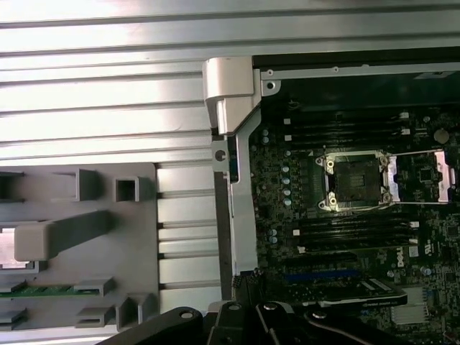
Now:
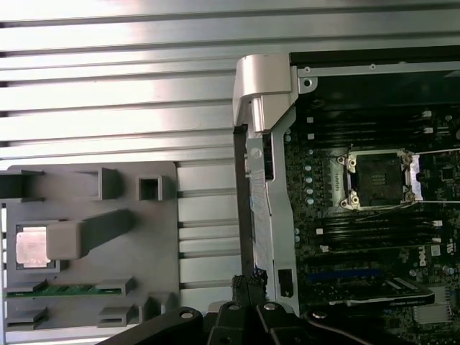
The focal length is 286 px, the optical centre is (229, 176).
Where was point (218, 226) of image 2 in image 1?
[198, 227]
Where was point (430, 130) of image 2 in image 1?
[408, 131]
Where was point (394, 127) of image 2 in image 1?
[373, 128]
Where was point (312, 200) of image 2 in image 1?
[289, 202]
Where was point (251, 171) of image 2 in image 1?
[226, 172]
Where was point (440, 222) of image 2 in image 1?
[417, 223]
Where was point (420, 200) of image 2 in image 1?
[398, 201]
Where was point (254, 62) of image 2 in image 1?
[217, 65]
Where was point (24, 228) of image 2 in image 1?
[4, 229]
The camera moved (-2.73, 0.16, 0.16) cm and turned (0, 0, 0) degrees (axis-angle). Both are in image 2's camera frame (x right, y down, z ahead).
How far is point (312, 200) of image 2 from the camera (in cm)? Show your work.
Match in image 1: (289, 202)
Lens distortion: small
Without the rotation = (289, 202) rotated by (0, 0, 0) degrees = (289, 202)
Shift in x = 289 - 312 = -23 px
Pixels from centre = 289 - 229 = 60 px
Depth = (focal length * move right - pixels from centre * move ahead) / shift = (286 * (-2.73) - 60 * 0.16) / (-23) = (-780.78 - 9.6) / (-23) = -790.38 / (-23) = 34.4 cm
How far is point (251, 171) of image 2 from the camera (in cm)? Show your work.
Match in image 1: (226, 172)
Lens distortion: small
Without the rotation = (226, 172) rotated by (0, 0, 0) degrees = (226, 172)
Shift in x = 226 - 251 = -25 px
Pixels from centre = 226 - 229 = -3 px
Depth = (focal length * move right - pixels from centre * move ahead) / shift = (286 * (-2.73) - (-3) * 0.16) / (-25) = (-780.78 - (-0.48)) / (-25) = -780.3 / (-25) = 31.2 cm
